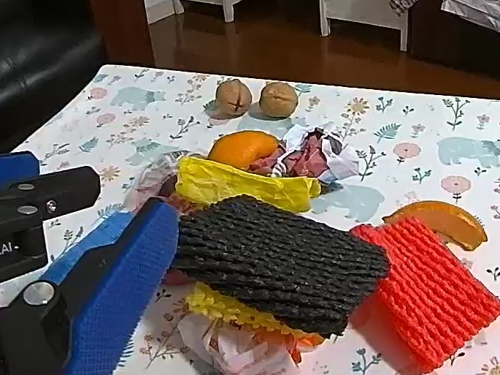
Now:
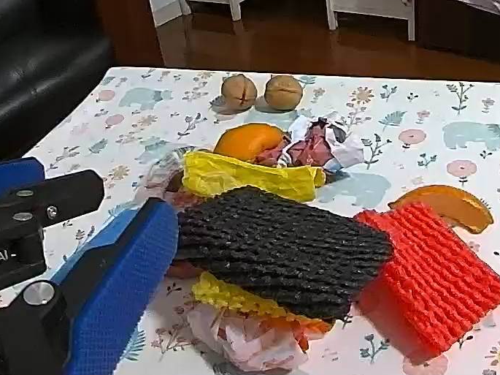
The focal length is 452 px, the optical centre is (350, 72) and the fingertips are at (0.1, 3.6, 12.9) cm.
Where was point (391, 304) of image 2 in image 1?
[384, 319]
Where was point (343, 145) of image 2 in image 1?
[338, 157]
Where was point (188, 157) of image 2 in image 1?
[182, 162]
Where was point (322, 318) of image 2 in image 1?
[320, 332]
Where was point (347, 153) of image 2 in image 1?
[341, 165]
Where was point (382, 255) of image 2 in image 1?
[379, 271]
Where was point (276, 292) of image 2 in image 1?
[273, 306]
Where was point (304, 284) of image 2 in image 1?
[301, 299]
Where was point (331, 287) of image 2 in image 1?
[329, 302]
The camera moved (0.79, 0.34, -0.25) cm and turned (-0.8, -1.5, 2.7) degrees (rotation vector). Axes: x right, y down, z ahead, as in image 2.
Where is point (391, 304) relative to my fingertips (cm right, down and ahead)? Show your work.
In image 1: (384, 319)
Lens distortion: significant, but it mostly cancels in the depth
With the camera's turn undone = (384, 319) rotated by (0.8, 1.5, -2.7) degrees = (407, 309)
Shift in x = 407 - 391 = 16 px
Pixels from centre = 407 - 350 = 57 px
Depth = (focal length * move right - pixels from centre * move ahead) / shift = (452 * 0.79 - 57 * (-0.25)) / 16 = (357.08 - (-14.25)) / 16 = 371.33 / 16 = 23.2 cm
Right of the camera: about 2.4 cm
Down from the camera: about 13.2 cm
From the fingertips = (right, down, depth) - fingertips = (2.4, 13.2, 23.2) - (0.1, 3.6, 12.9) = (2.3, 9.6, 10.3) cm
Between the fingers? no
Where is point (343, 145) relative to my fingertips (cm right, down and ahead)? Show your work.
In image 1: (338, 157)
Lens distortion: small
With the camera's turn undone = (338, 157) rotated by (0.8, 1.5, -2.7) degrees = (354, 151)
Shift in x = 354 - 343 = 11 px
Pixels from centre = 354 - 350 = 4 px
Depth = (focal length * move right - pixels from centre * move ahead) / shift = (452 * 0.79 - 4 * (-0.25)) / 11 = (357.08 - (-1)) / 11 = 358.08 / 11 = 32.6 cm
Right of the camera = (x - centre x) * depth / focal length = (343 - 350) * 32.6 / 452 = -0.5 cm
Down from the camera = (y - centre y) * depth / focal length = (145 - 72) * 32.6 / 452 = 5.3 cm
From the fingertips = (right, down, depth) - fingertips = (-0.5, 5.3, 32.6) - (0.1, 3.6, 12.9) = (-0.6, 1.7, 19.7) cm
Between the fingers? no
